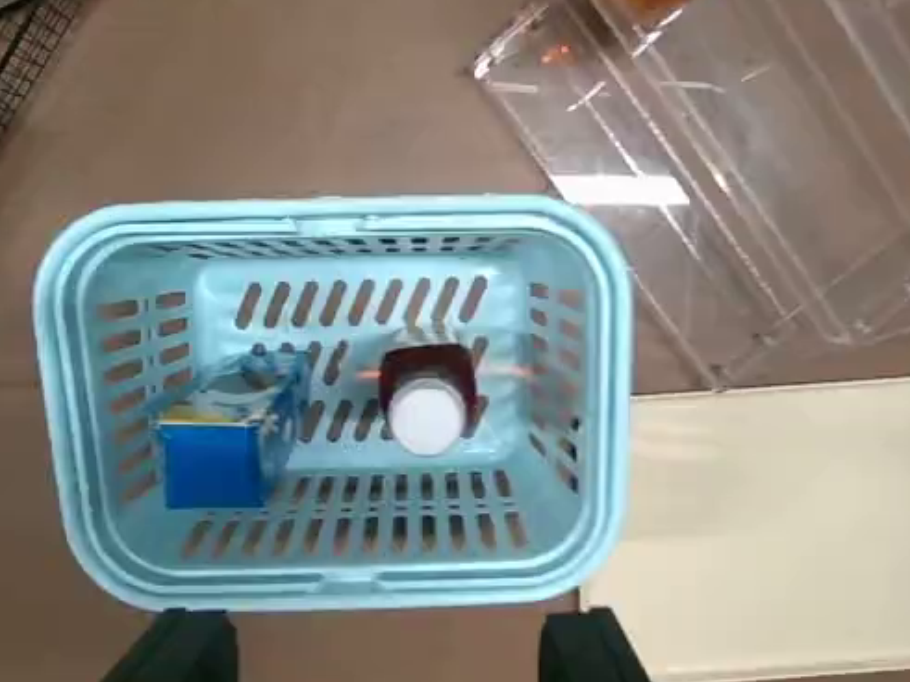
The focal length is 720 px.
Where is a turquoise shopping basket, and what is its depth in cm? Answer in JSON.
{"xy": [152, 291], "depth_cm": 47.8}
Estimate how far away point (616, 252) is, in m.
0.38
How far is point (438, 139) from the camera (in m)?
0.54
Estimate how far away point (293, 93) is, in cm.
52.8
